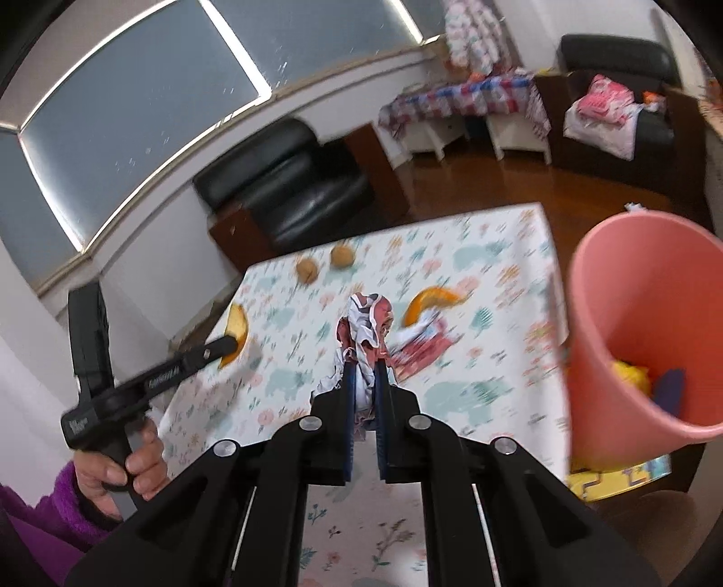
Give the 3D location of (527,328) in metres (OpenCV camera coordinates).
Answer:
(0.132, 0.025, 0.195)

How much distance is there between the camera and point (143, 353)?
48.36 inches

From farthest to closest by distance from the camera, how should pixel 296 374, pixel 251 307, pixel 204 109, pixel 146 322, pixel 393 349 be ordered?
pixel 146 322
pixel 204 109
pixel 251 307
pixel 296 374
pixel 393 349

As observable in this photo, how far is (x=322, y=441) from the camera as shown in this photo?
0.072m

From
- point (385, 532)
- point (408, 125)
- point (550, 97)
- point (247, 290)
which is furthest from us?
point (408, 125)

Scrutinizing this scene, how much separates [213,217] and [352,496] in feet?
5.003

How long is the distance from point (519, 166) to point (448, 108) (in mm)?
578

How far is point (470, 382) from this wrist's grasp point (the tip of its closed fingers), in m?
0.108

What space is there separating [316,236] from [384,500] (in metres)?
1.127

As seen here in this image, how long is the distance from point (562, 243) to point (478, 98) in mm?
1000

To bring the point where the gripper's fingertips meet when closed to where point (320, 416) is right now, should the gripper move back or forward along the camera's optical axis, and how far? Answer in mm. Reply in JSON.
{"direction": "back", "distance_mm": 47}

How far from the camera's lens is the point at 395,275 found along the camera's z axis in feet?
1.074

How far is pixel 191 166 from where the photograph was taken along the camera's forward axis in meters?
1.311

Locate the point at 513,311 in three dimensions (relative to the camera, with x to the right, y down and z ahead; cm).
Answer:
(13.0, 1.2, 21.6)

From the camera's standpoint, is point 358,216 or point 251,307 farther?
point 358,216

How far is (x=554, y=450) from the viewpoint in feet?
0.400

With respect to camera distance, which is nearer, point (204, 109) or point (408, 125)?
point (204, 109)

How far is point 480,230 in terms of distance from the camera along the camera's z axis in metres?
0.304

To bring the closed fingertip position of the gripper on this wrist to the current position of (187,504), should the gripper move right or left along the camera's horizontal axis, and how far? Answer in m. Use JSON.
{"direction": "left", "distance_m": 0.046}

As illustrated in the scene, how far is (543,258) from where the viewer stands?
0.234m

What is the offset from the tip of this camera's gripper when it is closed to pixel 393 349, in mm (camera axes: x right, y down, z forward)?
(24, 7, 98)

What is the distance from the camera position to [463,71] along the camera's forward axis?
4.200 ft

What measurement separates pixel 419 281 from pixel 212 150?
168.1cm

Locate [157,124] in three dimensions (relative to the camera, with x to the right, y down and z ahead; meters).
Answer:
(-1.235, -1.040, 1.074)

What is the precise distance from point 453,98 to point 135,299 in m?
2.407

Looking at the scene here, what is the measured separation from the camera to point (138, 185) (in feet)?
3.826

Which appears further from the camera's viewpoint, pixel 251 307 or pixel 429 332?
pixel 251 307
